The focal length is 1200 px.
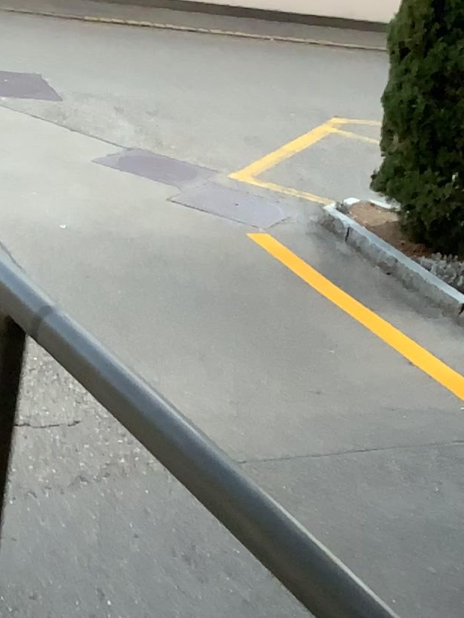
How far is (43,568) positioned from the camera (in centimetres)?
375

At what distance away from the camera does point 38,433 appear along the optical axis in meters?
4.48

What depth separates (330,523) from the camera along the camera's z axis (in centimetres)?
429

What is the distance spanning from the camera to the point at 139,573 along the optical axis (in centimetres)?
379

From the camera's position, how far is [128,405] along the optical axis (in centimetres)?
95

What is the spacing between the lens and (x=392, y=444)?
16.1 feet
